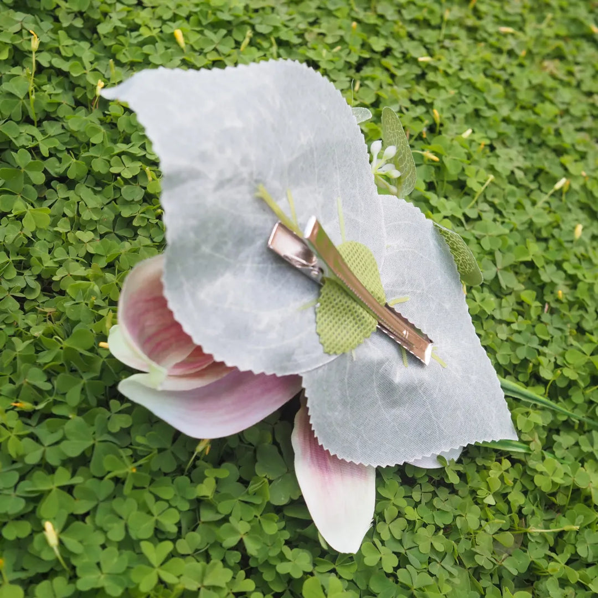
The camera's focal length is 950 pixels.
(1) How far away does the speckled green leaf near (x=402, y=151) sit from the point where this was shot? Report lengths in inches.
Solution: Roughly 11.6 inches.
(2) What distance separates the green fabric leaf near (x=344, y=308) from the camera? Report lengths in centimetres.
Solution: Close to 24.9 centimetres.
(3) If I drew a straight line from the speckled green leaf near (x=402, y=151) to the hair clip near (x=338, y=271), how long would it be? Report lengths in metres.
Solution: About 0.069 metres, straight-line.
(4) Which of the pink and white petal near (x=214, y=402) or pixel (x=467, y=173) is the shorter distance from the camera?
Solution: The pink and white petal near (x=214, y=402), by the look of it.
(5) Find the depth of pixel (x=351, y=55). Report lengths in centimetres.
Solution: I'd estimate 39.5 centimetres.
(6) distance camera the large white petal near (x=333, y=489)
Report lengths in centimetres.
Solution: Estimated at 25.9 centimetres.
